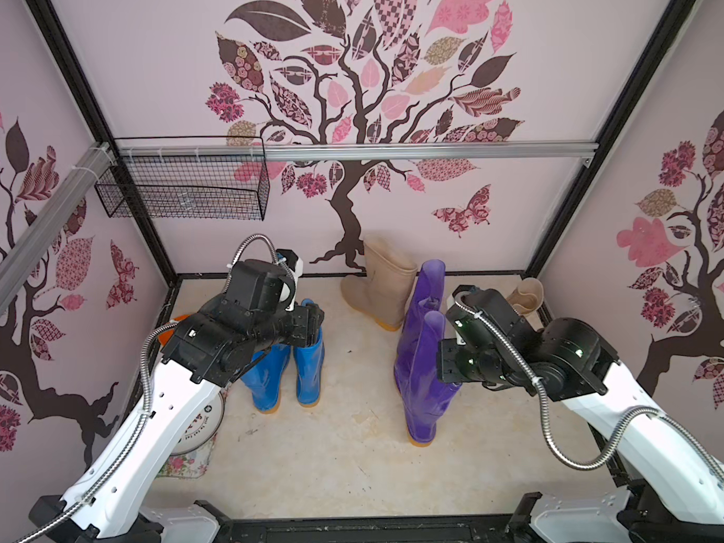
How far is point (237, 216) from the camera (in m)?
0.90
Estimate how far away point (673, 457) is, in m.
0.38
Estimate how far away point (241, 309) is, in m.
0.47
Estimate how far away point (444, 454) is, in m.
0.88
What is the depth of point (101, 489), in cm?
38.0
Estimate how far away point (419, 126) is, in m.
0.92
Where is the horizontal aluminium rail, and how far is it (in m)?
(162, 153), 0.919 m
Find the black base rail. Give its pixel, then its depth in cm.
(448, 541), 76.8 cm
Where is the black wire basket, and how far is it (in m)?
(179, 189), 1.236 m
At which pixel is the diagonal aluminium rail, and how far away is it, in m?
(59, 212), 0.725 m
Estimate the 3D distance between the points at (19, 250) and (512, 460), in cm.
106.2
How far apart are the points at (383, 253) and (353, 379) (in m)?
0.33
